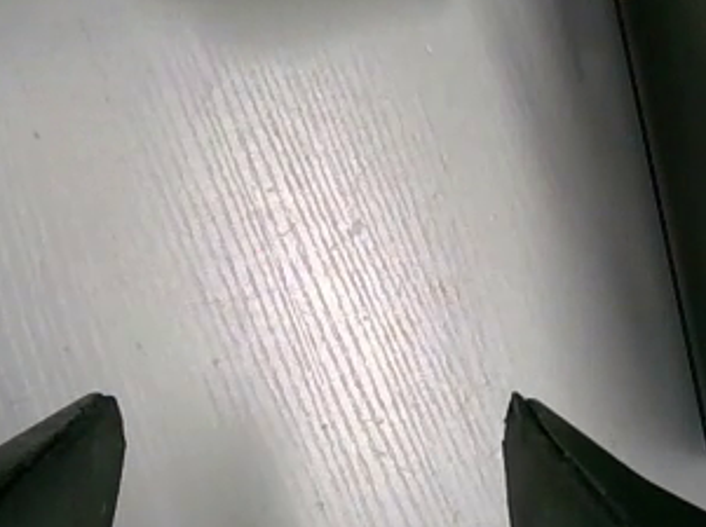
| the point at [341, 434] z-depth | 277 mm |
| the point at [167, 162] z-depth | 281 mm |
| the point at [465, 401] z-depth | 285 mm |
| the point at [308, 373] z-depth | 278 mm |
